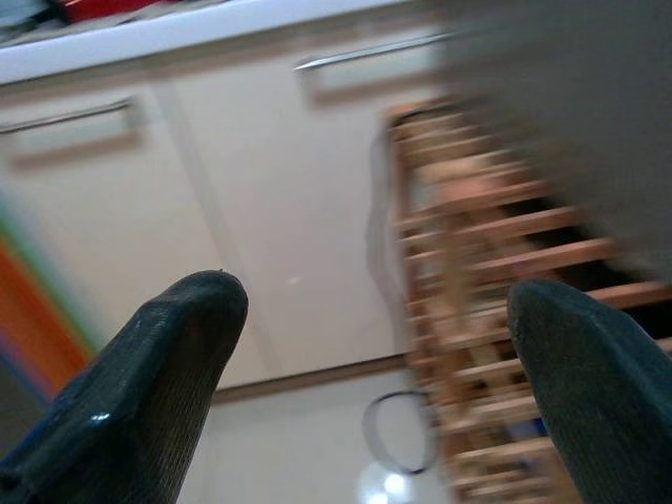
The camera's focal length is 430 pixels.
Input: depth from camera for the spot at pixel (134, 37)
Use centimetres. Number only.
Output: 53.6
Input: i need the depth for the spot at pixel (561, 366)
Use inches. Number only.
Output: 3.2
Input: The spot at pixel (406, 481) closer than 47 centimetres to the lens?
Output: No
